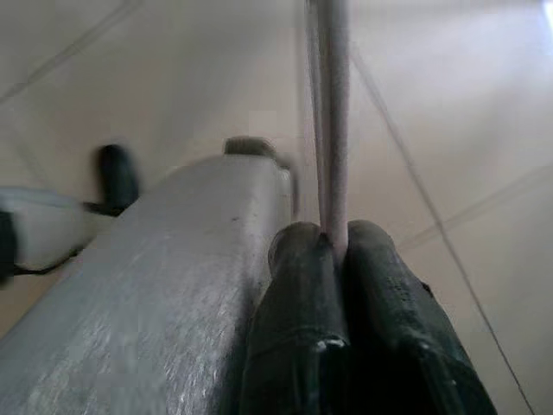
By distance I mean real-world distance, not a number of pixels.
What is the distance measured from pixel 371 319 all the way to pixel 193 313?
4.8 cm

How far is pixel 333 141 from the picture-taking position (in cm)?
6.9

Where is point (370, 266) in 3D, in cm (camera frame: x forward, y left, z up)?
(6.9, -1.8, -1.3)

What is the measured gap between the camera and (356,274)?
0.232 feet

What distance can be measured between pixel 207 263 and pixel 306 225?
0.137ft

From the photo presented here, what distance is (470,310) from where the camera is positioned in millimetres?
699

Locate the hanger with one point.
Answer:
(328, 104)

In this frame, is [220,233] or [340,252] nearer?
[340,252]

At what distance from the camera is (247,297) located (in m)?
0.099

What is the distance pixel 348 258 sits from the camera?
0.076m

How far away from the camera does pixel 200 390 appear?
7.5 cm

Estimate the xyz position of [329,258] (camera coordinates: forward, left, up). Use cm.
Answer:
(7.1, -1.1, -1.1)

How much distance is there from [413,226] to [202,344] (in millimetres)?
628

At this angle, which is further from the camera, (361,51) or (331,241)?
(361,51)

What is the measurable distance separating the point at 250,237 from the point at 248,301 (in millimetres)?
29

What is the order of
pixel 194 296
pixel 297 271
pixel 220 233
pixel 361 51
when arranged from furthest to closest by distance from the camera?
pixel 361 51
pixel 220 233
pixel 194 296
pixel 297 271

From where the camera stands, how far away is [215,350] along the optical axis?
0.082 meters

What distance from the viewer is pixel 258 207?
14.7 cm
